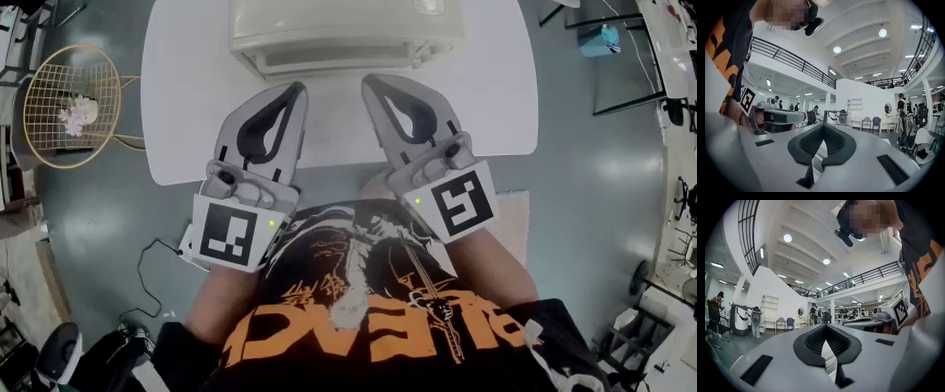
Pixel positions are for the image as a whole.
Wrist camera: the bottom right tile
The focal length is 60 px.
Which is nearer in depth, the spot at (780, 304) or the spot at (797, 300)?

spot at (780, 304)

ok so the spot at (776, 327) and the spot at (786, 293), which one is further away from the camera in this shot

spot at (786, 293)

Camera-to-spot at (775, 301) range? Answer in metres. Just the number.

2.55

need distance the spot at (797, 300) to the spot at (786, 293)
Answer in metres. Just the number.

0.85

